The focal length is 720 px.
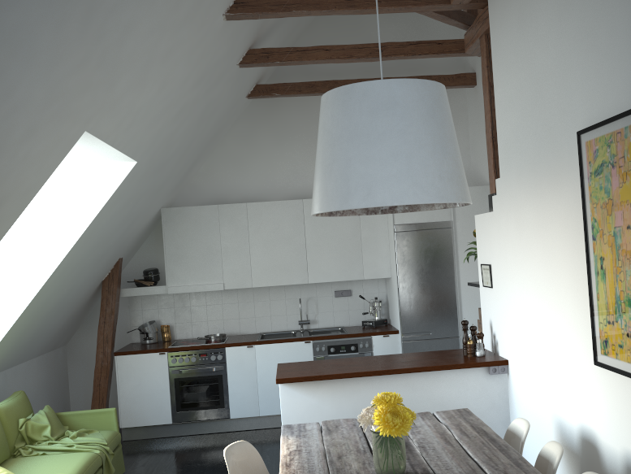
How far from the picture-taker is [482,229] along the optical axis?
18.4 ft

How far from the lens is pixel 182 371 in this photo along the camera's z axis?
733 centimetres

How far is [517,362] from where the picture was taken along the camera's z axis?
4926 millimetres

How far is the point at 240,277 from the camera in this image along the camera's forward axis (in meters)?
7.70

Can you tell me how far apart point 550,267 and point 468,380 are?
4.41 ft

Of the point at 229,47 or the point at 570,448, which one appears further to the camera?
the point at 229,47

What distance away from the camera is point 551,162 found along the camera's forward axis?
13.3 ft

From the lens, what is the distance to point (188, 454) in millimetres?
6675

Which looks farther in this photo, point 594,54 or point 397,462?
point 594,54

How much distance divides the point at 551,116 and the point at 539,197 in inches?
20.5

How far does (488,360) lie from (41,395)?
177 inches

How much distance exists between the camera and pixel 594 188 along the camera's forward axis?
344 centimetres

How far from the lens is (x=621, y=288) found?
3.22 m

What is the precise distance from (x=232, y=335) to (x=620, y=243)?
18.2 feet

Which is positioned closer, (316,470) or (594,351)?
(316,470)

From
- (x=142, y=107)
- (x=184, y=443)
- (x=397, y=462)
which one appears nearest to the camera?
(x=397, y=462)

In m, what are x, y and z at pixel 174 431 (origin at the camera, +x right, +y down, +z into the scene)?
(-1.45, 1.99, 7.41)

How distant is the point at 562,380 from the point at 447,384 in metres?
1.20

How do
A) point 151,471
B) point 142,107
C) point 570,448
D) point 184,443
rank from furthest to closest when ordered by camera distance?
point 184,443 > point 151,471 > point 142,107 > point 570,448

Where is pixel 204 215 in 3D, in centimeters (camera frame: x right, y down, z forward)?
(-118, -23, 770)

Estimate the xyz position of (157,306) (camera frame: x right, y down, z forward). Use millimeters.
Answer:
(-1758, 773, 8112)

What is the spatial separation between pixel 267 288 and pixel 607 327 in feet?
16.9

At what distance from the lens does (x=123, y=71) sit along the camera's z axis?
4.16 metres
